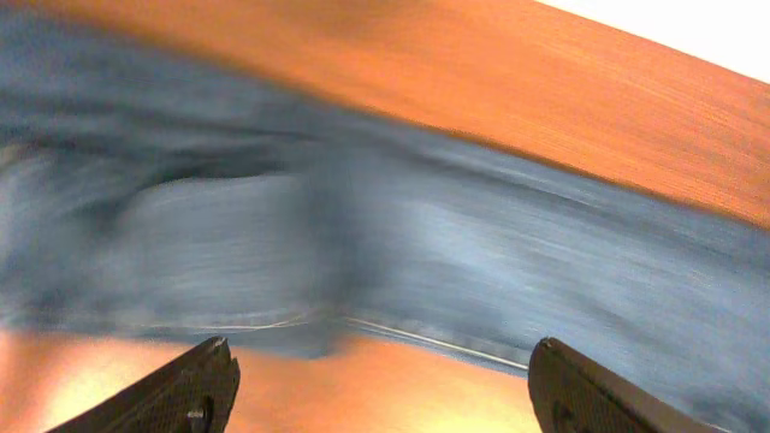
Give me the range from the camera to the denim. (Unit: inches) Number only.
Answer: 12.1
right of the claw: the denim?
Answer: no
